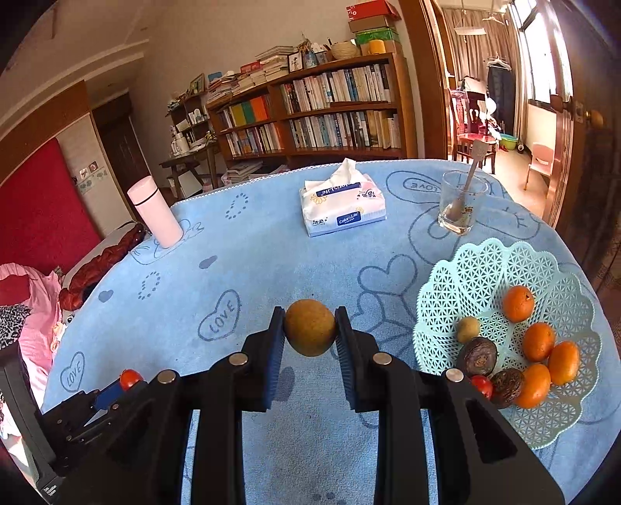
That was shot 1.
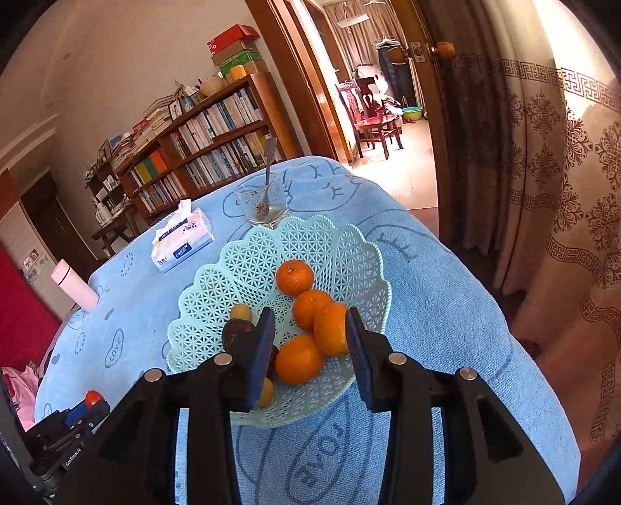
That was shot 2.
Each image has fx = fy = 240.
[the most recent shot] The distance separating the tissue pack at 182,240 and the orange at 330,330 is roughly 343 mm.
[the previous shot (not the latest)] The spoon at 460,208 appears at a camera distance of 281 mm.
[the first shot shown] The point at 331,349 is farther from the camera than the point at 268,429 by 54 mm.
